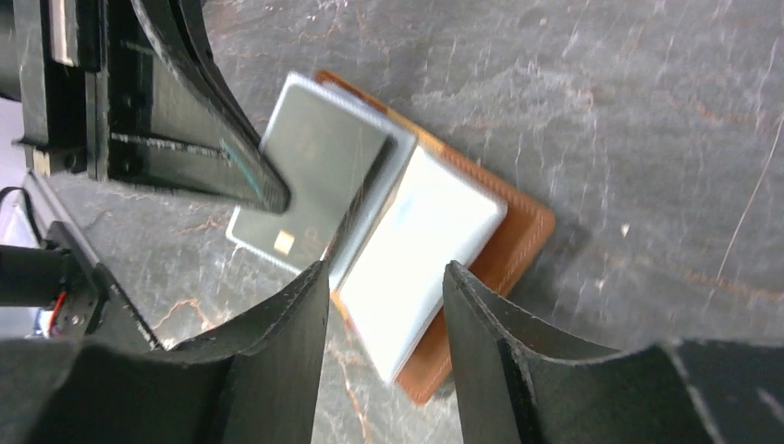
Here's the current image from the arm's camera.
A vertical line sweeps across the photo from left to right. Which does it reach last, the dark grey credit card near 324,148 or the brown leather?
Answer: the brown leather
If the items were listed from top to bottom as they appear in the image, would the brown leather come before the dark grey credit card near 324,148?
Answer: no
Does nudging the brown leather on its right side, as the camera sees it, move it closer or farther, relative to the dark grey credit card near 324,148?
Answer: closer
